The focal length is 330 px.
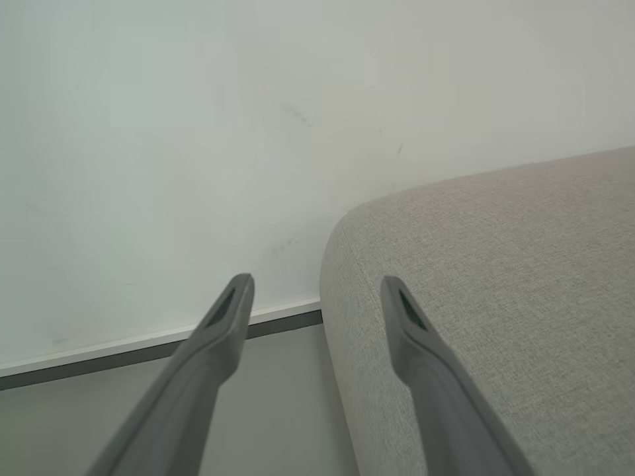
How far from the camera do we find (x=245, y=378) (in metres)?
0.602

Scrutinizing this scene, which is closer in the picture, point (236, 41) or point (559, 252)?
point (559, 252)

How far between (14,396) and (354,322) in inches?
30.47

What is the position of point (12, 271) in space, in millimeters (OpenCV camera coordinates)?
(-523, 56, 530)

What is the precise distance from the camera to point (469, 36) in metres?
0.480

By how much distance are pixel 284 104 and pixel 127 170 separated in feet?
0.834

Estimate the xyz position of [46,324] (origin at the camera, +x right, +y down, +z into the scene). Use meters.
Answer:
(-0.522, 0.165, 0.591)

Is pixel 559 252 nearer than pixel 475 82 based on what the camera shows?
Yes

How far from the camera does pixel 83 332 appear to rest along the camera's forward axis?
615mm

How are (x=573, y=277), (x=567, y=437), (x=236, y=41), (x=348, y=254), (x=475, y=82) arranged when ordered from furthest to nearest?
(x=475, y=82) → (x=236, y=41) → (x=348, y=254) → (x=573, y=277) → (x=567, y=437)

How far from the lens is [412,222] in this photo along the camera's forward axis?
342mm

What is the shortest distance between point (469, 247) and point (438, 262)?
0.031 meters

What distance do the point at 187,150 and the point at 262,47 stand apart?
0.587 feet

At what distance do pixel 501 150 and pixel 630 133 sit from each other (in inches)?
10.85

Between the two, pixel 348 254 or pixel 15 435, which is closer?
pixel 348 254

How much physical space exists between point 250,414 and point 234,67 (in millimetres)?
547

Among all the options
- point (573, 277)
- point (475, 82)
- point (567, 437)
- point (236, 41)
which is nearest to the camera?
point (567, 437)

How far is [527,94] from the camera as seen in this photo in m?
0.533

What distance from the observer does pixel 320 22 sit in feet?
1.454

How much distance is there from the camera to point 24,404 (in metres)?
0.596

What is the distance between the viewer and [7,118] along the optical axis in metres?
0.429

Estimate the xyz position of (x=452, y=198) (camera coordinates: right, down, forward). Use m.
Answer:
(0.149, -0.044, 0.362)

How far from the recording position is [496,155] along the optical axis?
579 mm
